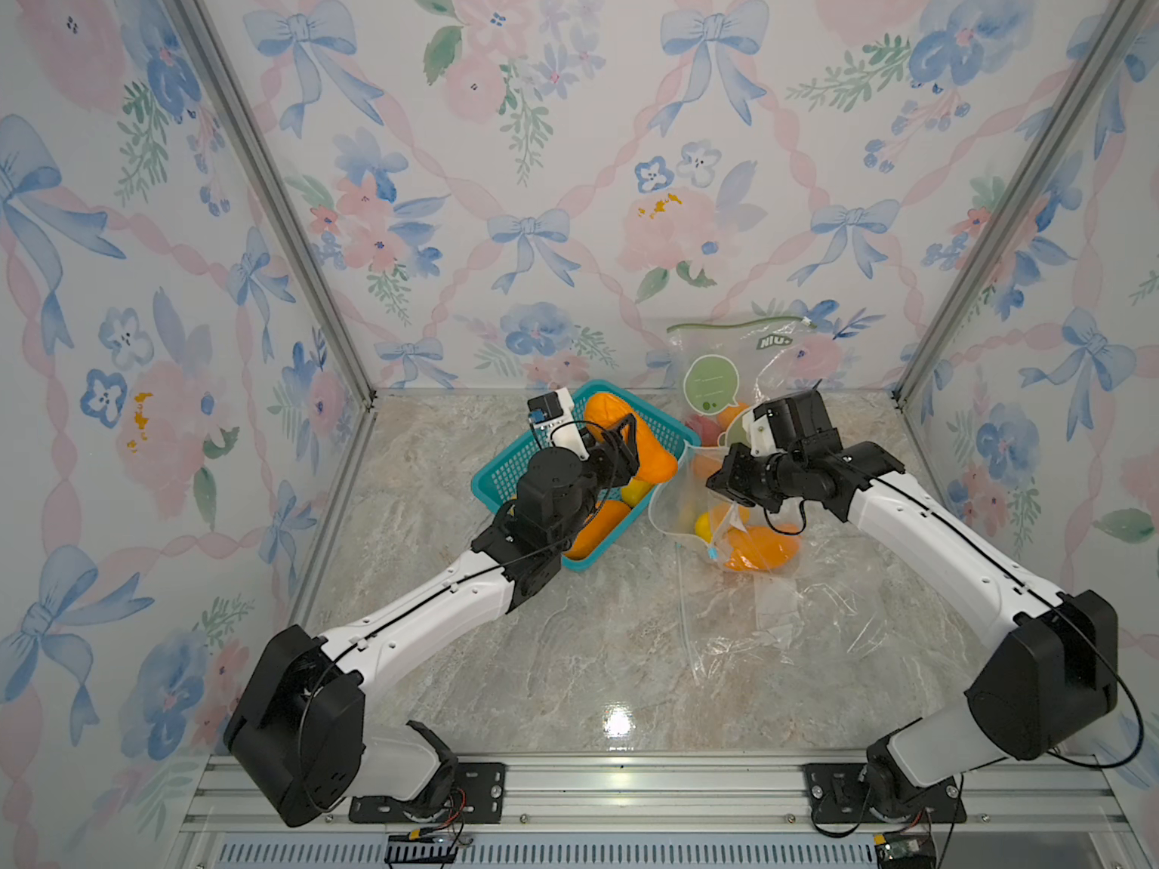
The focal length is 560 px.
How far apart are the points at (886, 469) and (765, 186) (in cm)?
57.1
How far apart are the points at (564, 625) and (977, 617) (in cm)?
59.0
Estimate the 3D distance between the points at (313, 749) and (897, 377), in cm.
125.9
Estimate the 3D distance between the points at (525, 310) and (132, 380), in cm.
63.5
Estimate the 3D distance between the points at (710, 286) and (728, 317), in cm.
8.2
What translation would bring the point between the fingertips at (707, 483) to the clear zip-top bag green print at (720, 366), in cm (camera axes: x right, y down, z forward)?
4.9, -19.5, 13.5
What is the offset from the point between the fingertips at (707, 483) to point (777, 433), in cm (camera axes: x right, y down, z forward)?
5.4, -6.9, -16.3
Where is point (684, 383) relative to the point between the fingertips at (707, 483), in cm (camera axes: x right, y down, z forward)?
-1.5, -16.4, 13.0
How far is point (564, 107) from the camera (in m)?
0.835
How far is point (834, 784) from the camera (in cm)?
75.9
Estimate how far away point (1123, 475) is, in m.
0.750
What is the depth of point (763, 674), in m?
0.862
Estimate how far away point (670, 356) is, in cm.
95.4
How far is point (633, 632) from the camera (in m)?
0.904
